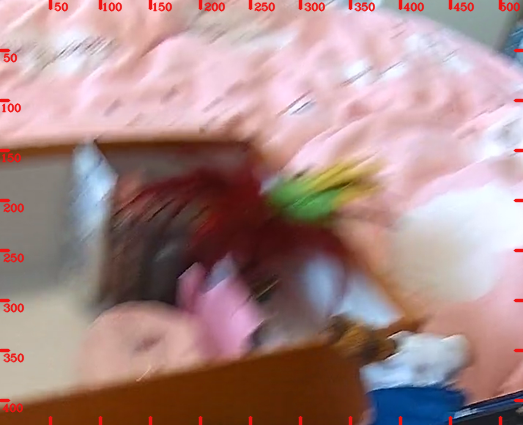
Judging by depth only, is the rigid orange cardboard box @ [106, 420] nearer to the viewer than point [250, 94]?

yes

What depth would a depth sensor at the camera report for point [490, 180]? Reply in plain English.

Around 47.1 centimetres.

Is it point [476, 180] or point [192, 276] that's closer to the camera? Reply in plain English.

Pretty sure it's point [192, 276].

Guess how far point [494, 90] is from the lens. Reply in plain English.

It's about 101.6 centimetres away.

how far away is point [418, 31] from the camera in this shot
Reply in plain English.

Roughly 129.8 centimetres from the viewpoint.

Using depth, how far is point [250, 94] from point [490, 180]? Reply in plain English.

Best guess: 35.1 centimetres.

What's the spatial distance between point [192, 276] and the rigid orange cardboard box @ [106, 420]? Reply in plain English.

Looks like 15.0 centimetres.

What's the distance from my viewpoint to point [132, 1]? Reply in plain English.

Roughly 82.1 centimetres.

